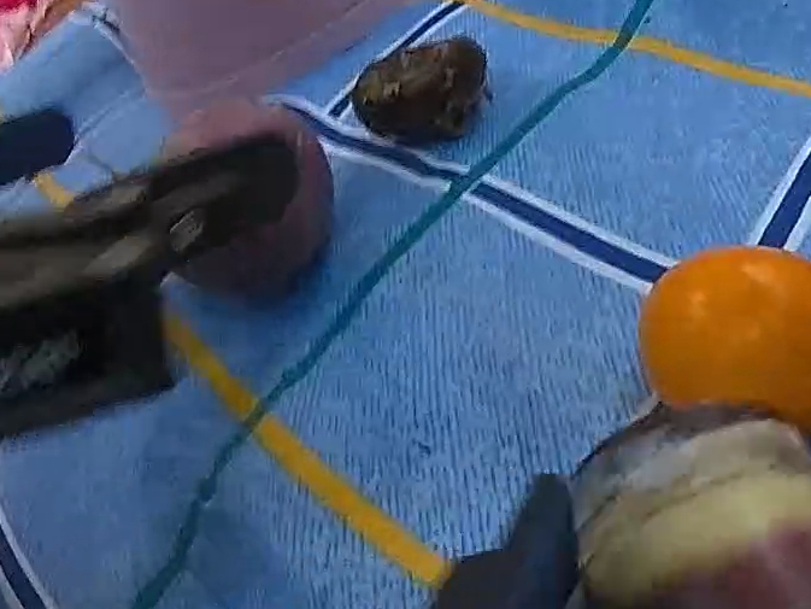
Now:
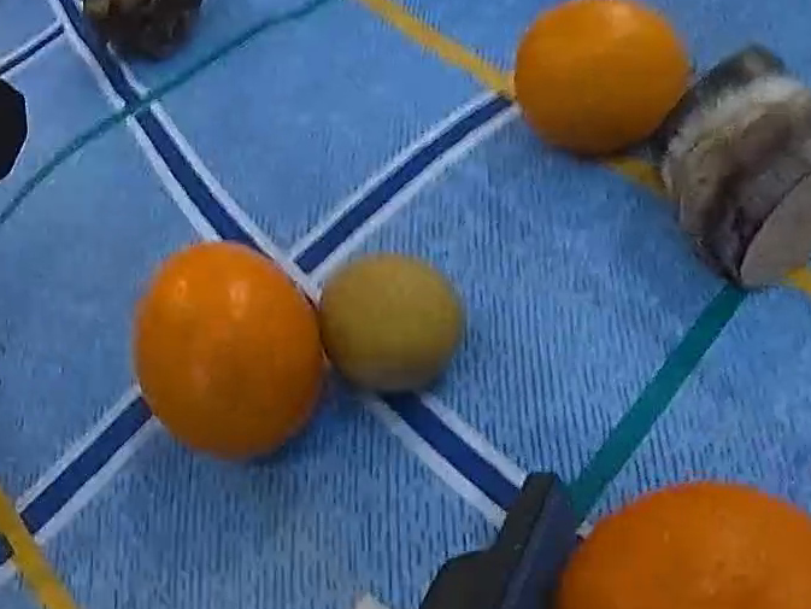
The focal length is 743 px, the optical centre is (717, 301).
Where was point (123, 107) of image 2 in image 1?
[450, 188]
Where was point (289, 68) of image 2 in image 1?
[620, 121]
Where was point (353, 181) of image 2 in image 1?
[755, 203]
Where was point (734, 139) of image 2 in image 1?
out of view
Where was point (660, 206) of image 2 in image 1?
out of view
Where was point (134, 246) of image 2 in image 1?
[543, 308]
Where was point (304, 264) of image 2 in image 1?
hidden
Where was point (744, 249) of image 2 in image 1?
out of view
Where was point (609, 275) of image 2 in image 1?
out of view
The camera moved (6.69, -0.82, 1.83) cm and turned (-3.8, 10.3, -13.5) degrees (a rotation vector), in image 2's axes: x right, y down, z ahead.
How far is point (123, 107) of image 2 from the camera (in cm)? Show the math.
Match in image 1: (450, 188)
Lens distortion: too large to triangulate
Depth by eye ≈ 14.4 cm
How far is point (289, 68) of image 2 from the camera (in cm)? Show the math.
Match in image 1: (620, 121)
Lens distortion: too large to triangulate
Depth by eye ≈ 16.6 cm
